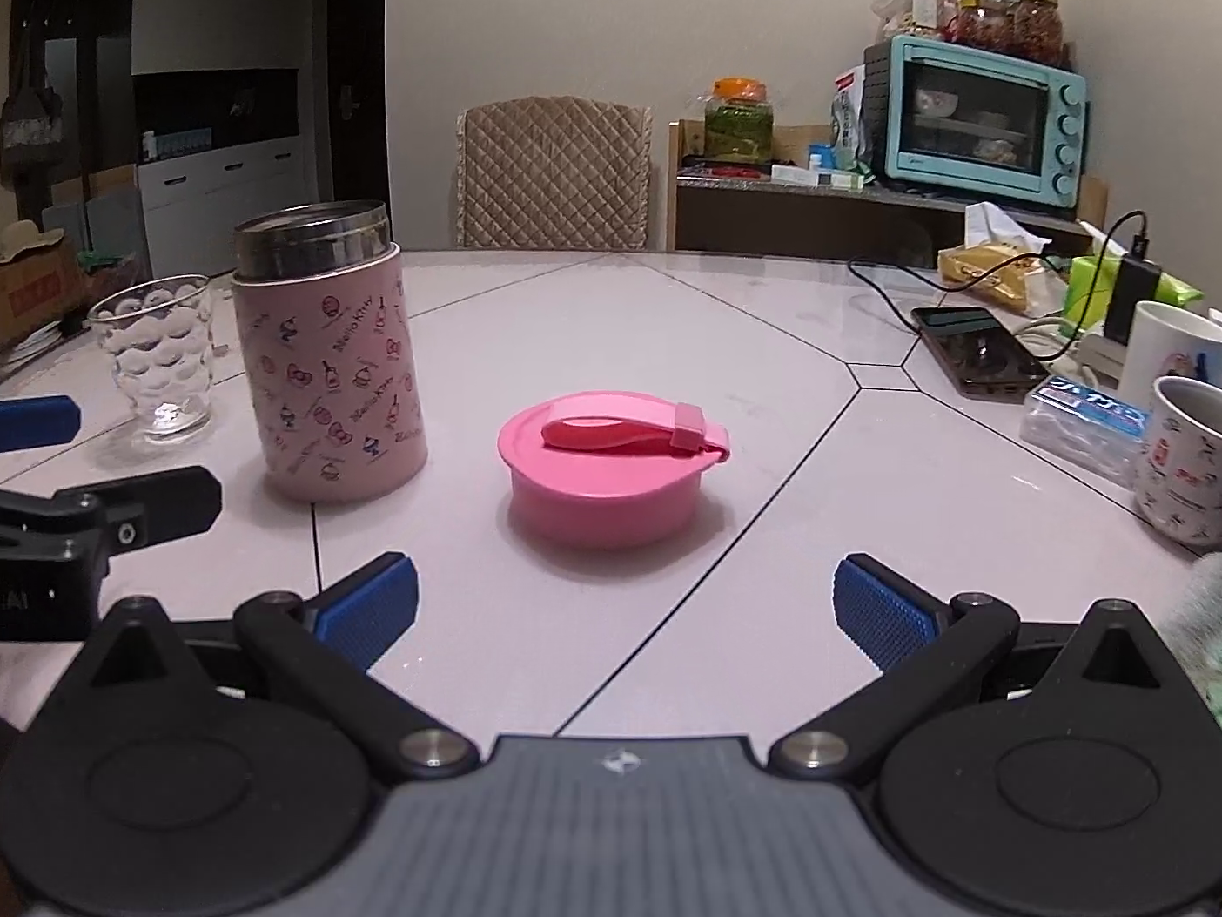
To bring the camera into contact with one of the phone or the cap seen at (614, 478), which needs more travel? The phone.
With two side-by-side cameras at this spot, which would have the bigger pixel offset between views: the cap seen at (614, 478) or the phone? The cap.
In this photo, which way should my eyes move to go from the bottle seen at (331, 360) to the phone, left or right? Right.
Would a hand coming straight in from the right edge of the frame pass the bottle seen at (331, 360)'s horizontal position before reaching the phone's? No.
